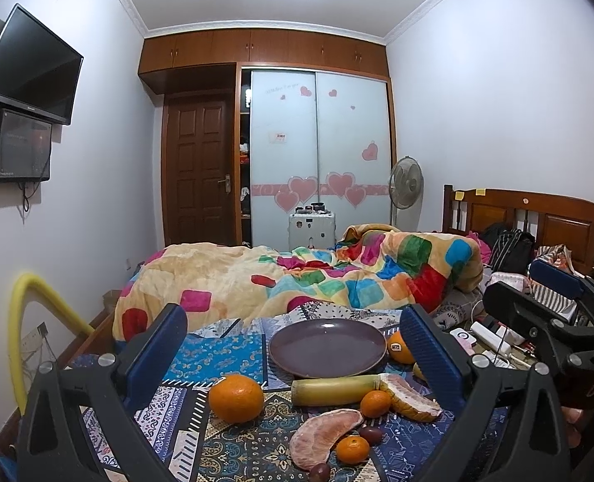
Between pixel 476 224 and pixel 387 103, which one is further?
pixel 387 103

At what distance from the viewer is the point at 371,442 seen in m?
0.201

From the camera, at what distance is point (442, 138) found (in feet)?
5.331

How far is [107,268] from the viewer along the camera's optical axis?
4.899 ft

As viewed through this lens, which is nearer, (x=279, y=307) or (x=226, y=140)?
(x=279, y=307)

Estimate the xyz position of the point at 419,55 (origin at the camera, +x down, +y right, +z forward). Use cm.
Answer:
(-160.5, 107.9, 160.6)

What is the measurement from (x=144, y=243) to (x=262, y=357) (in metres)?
2.391

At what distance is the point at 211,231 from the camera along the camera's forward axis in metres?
2.713

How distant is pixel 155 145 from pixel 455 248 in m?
2.945

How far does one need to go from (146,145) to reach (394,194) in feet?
8.094

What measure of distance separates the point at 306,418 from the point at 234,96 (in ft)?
7.691

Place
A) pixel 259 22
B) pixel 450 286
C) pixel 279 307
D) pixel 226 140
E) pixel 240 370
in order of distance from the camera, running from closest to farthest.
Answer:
pixel 240 370 → pixel 279 307 → pixel 450 286 → pixel 259 22 → pixel 226 140

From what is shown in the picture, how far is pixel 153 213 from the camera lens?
2.556 meters

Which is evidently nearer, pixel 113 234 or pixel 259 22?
pixel 113 234

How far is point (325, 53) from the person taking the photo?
1.999 metres

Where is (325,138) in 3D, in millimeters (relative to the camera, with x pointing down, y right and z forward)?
(-931, 263, 2201)

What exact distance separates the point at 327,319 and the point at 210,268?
52.7 cm

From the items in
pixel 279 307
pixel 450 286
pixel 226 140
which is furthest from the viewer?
pixel 226 140

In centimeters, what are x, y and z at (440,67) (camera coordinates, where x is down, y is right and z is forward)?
(-134.2, 112.8, 141.9)

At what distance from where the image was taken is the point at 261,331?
580mm

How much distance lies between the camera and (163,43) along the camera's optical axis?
1.679m

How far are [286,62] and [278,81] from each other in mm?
210

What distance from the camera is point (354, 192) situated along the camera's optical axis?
91.46 inches
